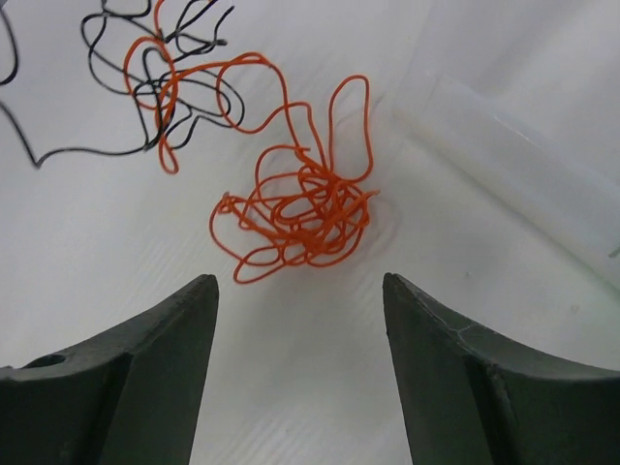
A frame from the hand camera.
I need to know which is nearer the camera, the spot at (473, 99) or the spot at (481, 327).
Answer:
spot at (481, 327)
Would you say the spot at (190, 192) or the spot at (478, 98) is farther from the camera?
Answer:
spot at (190, 192)
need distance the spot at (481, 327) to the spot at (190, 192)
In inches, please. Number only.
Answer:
7.6
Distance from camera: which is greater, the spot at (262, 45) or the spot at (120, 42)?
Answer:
spot at (120, 42)
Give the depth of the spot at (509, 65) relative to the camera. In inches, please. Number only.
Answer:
8.2
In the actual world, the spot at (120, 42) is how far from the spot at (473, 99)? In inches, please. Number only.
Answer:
10.1
